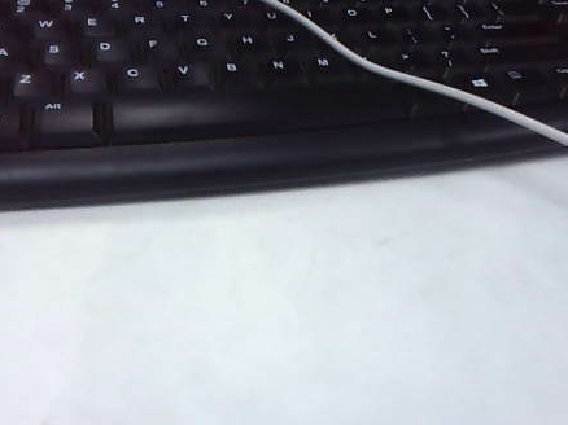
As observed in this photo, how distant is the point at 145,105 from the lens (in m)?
0.22

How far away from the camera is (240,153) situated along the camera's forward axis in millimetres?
218

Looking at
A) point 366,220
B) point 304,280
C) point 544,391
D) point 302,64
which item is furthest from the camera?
point 302,64

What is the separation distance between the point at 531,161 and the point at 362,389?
5.54 inches

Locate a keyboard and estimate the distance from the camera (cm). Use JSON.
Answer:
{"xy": [230, 61], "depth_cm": 24.2}

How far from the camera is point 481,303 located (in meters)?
0.19

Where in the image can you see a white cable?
(449, 92)

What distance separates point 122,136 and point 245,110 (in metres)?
0.04

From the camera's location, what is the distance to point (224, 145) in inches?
8.60

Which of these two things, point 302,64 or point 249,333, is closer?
point 249,333

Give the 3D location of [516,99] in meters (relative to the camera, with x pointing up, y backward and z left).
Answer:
(0.047, -0.240, -0.097)

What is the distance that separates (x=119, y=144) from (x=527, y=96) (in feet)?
0.54

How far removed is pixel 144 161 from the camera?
21.3 cm

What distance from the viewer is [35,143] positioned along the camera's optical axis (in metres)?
0.21

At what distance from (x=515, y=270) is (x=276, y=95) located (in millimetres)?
111

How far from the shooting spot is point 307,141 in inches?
8.75

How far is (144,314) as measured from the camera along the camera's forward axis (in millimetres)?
182

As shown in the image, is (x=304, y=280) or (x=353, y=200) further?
(x=353, y=200)

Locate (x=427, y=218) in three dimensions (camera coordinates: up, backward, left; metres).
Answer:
(-0.002, -0.219, -0.054)
